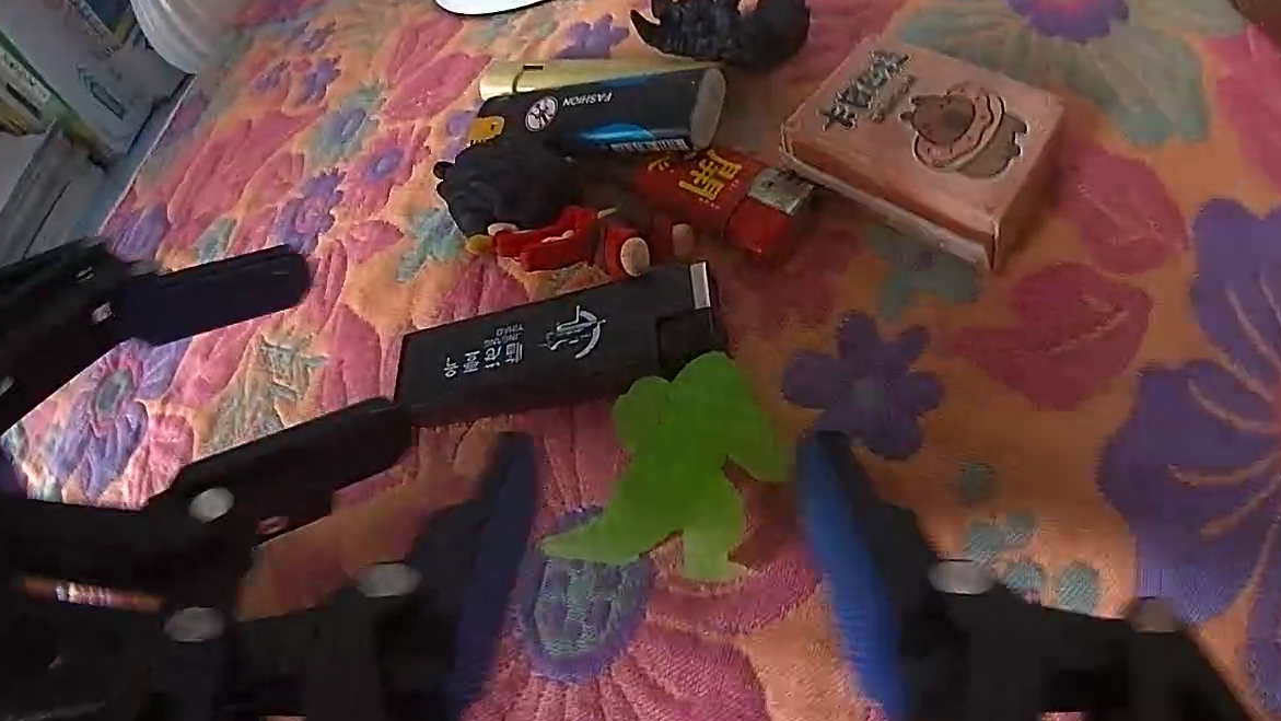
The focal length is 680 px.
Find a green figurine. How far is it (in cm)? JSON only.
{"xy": [677, 427], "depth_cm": 11.8}
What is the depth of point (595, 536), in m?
0.12
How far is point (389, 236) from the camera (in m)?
0.21
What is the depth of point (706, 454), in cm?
11.7
